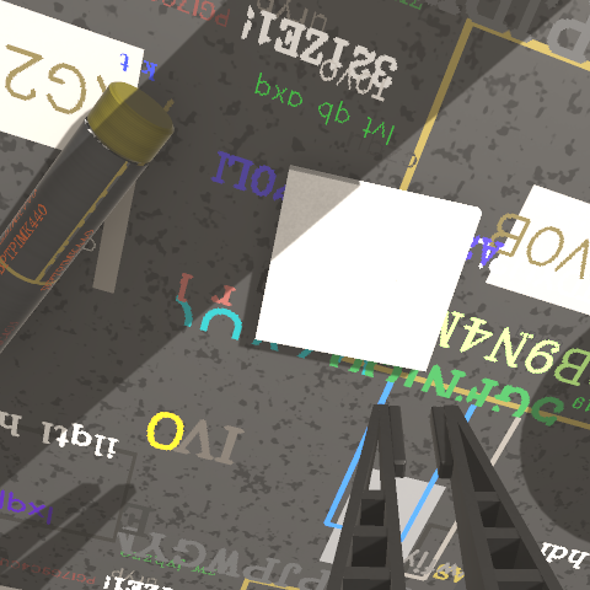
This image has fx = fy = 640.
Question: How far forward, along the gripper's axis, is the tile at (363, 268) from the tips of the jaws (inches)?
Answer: 2.4 in

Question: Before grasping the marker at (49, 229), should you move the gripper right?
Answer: no

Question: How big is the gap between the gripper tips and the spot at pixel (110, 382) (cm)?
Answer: 11.4 cm

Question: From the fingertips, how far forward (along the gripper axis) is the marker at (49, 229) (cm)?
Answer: 4.6 cm

